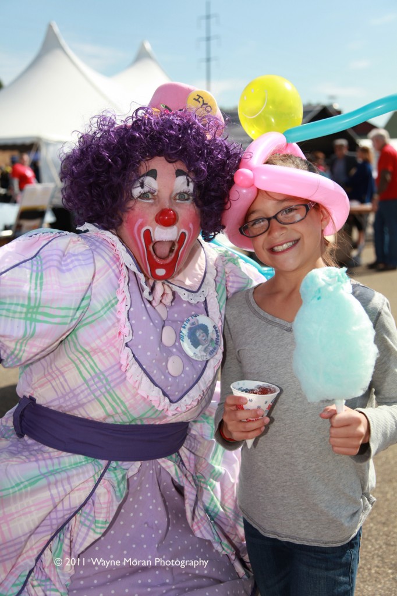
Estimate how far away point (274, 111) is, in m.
1.787
